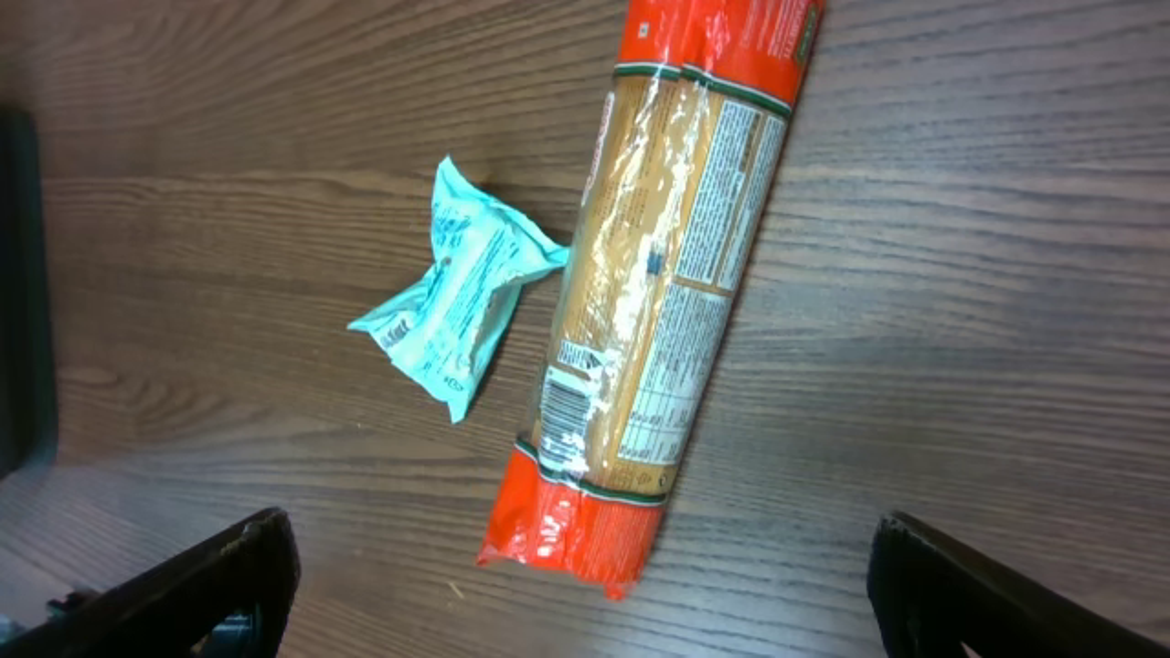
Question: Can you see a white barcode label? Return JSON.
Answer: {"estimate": true}

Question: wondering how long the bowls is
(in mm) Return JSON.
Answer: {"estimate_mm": null}

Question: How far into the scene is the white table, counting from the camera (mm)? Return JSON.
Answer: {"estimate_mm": null}

